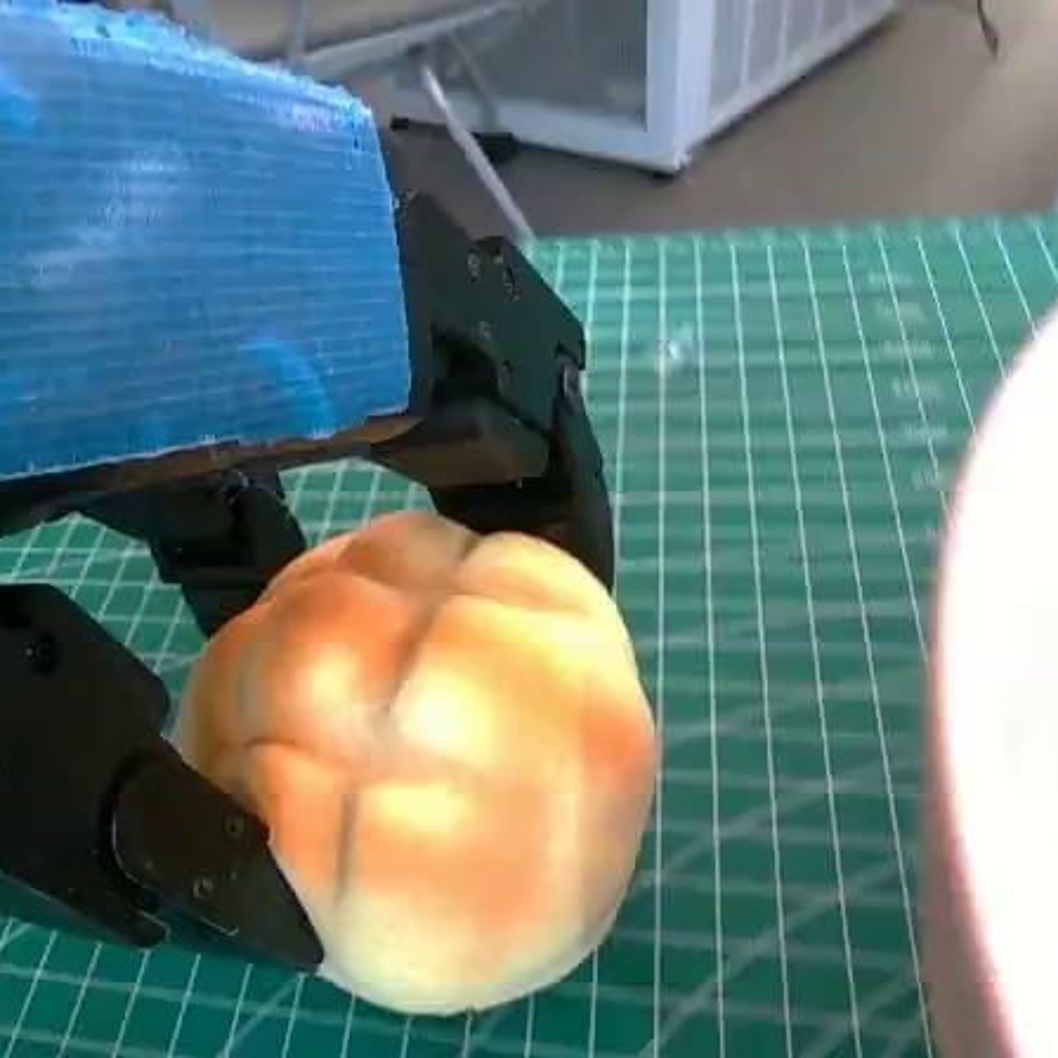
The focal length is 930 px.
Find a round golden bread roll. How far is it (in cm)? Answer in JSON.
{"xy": [426, 707], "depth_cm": 11.4}
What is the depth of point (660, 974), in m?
0.145
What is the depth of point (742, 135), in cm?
132.5
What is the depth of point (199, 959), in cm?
15.8
